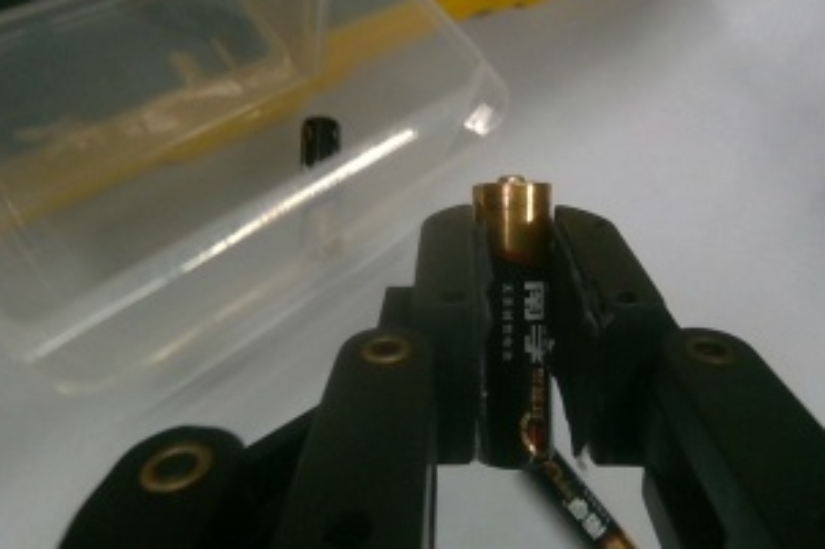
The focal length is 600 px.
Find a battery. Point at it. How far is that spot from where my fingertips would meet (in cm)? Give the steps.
Where the fingertips would meet: at (506, 261), depth ≈ 11.4 cm
Battery: at (509, 200), depth ≈ 9.2 cm
Forward = object depth − fingertip depth = 9.2 − 11.4 = -2.2 cm
Right of the fingertips ≈ -0.1 cm
Down from the fingertips ≈ -1.1 cm
Total distance = √(forward² + right² + down²) = √((-2.2)² + (-0.1)² + (-1.1)²) = 2.5 cm
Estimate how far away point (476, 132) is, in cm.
15.2
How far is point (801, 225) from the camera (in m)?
0.30
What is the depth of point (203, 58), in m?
0.18
